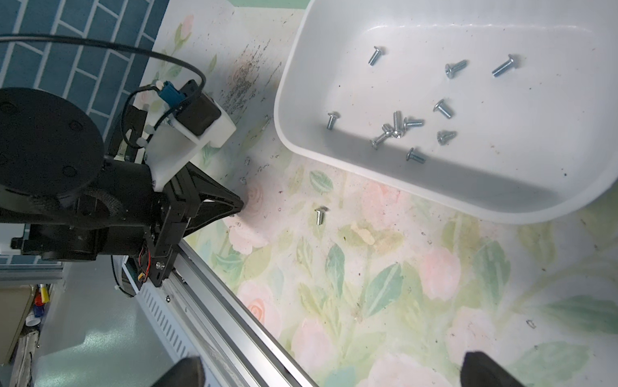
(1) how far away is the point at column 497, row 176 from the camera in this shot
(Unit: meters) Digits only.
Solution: 0.205
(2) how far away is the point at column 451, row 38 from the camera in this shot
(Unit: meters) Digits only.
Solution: 0.245
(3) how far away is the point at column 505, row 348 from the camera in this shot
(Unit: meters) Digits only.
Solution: 0.184
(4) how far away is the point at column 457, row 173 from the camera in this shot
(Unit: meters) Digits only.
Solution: 0.222
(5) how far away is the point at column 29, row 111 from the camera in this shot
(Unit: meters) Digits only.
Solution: 0.176
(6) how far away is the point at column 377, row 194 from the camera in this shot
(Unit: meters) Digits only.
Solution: 0.261
